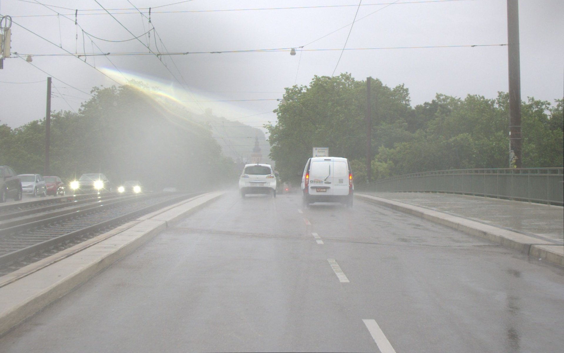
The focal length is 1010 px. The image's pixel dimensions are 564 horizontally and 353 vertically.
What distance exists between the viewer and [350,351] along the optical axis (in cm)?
816

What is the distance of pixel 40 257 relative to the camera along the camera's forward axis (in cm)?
1544

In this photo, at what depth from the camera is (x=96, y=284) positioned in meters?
12.6

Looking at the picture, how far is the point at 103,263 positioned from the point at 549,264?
271 inches

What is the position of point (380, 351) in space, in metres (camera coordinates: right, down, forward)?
(0.83, 1.46, 8.27)

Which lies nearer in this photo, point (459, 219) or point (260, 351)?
point (260, 351)

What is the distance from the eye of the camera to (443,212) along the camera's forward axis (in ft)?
92.3

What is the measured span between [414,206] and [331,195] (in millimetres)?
3042

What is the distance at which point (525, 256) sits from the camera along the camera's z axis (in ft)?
54.4

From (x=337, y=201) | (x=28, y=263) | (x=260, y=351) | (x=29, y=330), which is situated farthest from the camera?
(x=337, y=201)

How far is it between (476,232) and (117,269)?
32.8 feet

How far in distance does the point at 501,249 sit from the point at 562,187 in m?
14.6

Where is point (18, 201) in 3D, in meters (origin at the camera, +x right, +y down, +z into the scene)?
(-9.38, 1.03, 36.03)

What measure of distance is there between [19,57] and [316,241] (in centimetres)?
2263

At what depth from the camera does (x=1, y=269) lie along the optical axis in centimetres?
1352

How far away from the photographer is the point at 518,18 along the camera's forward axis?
124 ft

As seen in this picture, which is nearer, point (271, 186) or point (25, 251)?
point (25, 251)

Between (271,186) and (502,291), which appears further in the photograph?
(271,186)

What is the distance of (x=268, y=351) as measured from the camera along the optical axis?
8.22 meters

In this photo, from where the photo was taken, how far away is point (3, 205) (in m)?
33.3

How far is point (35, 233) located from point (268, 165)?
27.4 metres

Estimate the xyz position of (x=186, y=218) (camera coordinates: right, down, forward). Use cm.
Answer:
(-231, 113, 2495)

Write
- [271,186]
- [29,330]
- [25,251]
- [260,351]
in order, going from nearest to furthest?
[260,351], [29,330], [25,251], [271,186]
